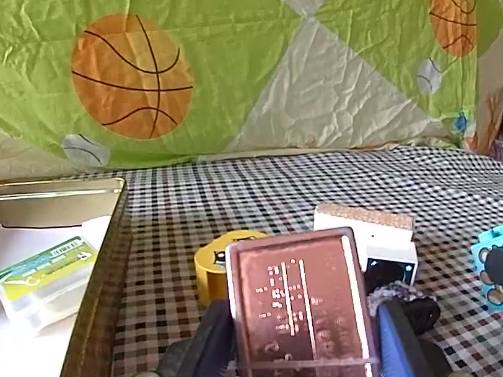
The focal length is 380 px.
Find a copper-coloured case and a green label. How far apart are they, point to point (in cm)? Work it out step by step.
Copper-coloured case: at (309, 356), depth ≈ 10.4 cm
Green label: at (48, 266), depth ≈ 20.0 cm
Gap across the image ≈ 16.5 cm
Depth gap = 20.0 - 10.4 = 9.6 cm
Straight-line distance = √(gap across the image² + depth gap²) = √(16.5² + 9.6²) = 19.1 cm
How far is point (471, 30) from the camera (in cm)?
60.4
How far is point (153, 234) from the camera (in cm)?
32.0
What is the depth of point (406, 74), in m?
0.587
